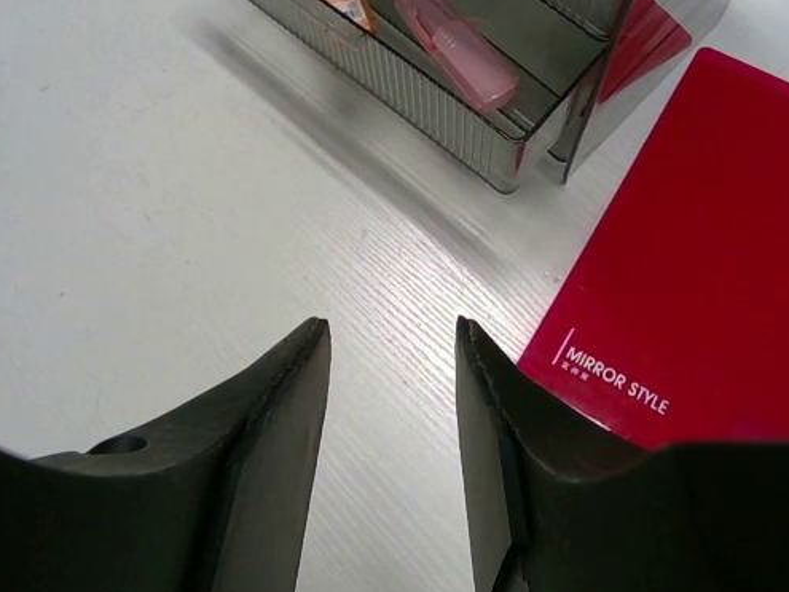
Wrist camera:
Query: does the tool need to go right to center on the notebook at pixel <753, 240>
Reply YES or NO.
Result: YES
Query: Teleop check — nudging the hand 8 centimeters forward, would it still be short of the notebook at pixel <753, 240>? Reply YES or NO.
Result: YES
